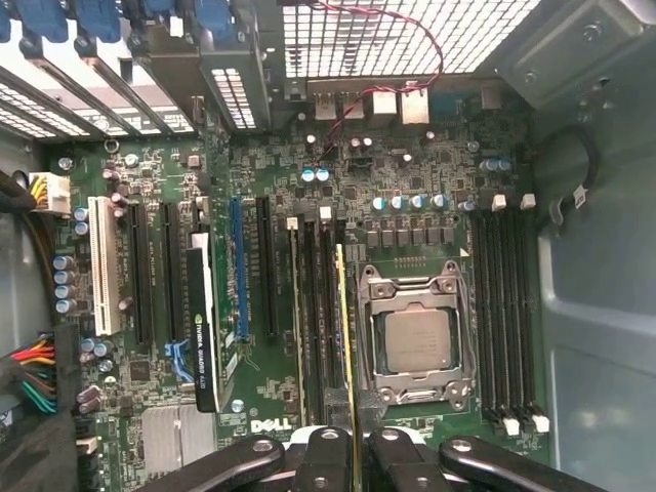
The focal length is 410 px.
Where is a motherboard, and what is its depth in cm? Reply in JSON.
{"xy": [253, 281], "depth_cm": 26.8}
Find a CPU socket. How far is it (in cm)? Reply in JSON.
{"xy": [415, 351], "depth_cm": 26.8}
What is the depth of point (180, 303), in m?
0.26
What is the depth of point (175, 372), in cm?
26.4
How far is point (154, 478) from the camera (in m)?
0.26
